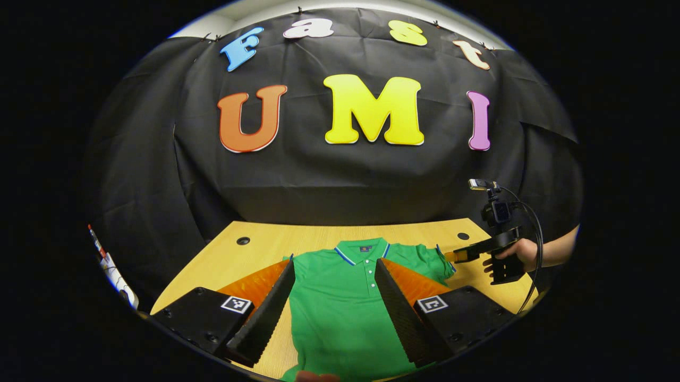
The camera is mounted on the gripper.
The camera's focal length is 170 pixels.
Q1. Compare the spot at pixel [332, 118] with the spot at pixel [326, 295]: which one is closer to the camera?
A1. the spot at pixel [326, 295]

Q2. In this photo, does the spot at pixel [390, 307] lie less than 6 centimeters from the point the shot was taken from? Return a boolean.
A2. false

Q3. depth of the spot at pixel [348, 205]
(Unit: centimetres)
A3. 61.1 centimeters

Q4. How much distance lies between the spot at pixel [249, 229] and the spot at pixel [390, 307], point to point, in centimetres?
A4. 63.2 centimeters

Q5. Is the spot at pixel [319, 277] nearer the camera than the spot at pixel [310, 305] is? Return a boolean.
A5. false

Q6. How far is the spot at pixel [249, 229] from me, looking through this camera, in centimetres?
A6. 58.9 centimeters

Q7. In the actual world, the spot at pixel [319, 277] is how far from the spot at pixel [326, 295], in centimetres?
A7. 6.9 centimeters

